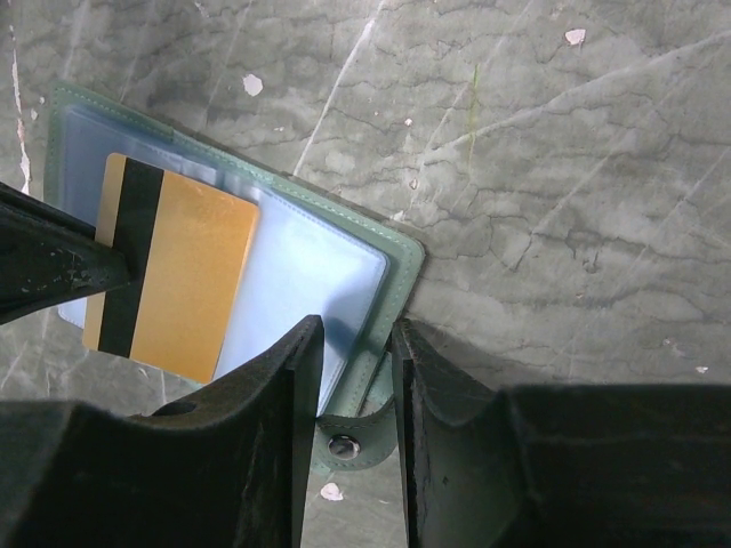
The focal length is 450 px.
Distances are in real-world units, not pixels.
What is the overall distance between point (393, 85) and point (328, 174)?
1.36 inches

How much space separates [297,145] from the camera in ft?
0.486

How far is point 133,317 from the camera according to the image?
0.177 metres

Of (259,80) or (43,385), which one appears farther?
(43,385)

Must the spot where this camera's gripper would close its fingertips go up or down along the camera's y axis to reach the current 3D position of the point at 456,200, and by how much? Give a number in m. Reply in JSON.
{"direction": "up", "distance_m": 0.038}

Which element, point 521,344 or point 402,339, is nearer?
point 402,339

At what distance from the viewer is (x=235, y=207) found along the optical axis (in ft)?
0.515

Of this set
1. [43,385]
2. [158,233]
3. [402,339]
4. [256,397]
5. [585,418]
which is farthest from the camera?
[43,385]

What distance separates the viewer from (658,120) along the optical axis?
11.1cm

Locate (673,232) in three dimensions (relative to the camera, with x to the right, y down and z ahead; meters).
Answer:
(0.078, -0.010, 0.116)

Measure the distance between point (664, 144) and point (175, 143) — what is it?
156mm

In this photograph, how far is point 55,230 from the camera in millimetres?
146

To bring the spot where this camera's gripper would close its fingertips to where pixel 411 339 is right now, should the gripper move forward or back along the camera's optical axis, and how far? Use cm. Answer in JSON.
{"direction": "back", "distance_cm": 3.1}

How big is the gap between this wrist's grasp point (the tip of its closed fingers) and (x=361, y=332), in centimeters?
1.0

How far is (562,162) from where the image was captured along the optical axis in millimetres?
121

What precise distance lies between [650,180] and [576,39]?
0.041m

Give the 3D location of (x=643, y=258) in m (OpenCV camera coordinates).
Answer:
(0.073, -0.003, 0.120)

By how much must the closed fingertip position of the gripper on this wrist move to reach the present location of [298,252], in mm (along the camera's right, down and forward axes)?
(-23, -23, 8)

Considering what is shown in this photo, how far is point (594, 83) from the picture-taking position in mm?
114

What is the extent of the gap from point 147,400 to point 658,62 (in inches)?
9.22

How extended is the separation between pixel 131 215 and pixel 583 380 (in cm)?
16.1

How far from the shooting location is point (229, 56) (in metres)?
0.148

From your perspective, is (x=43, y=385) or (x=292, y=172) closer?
(x=292, y=172)

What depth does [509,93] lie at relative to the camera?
12.1 cm

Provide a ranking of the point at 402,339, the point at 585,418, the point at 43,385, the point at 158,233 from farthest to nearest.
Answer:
the point at 43,385 > the point at 158,233 > the point at 402,339 > the point at 585,418

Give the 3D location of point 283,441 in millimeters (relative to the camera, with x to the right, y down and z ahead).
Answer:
(-17, 32, 85)

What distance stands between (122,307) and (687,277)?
19.1 centimetres
